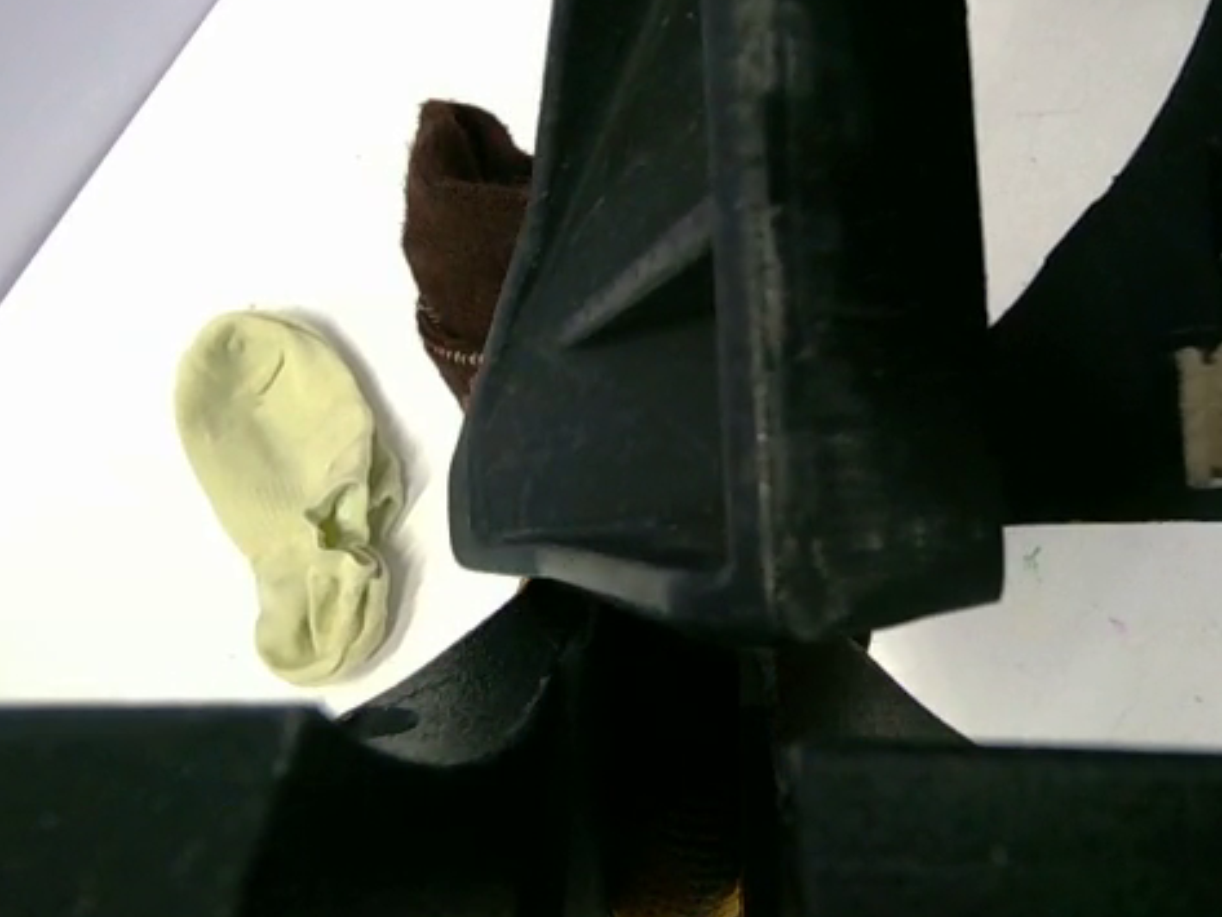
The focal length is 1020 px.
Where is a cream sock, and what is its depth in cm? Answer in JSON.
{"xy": [293, 463], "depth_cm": 40.2}
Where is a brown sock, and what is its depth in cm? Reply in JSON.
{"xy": [466, 174], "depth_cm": 11.4}
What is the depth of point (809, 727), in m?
0.076
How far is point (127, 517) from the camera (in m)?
0.436
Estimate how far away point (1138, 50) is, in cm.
34.3
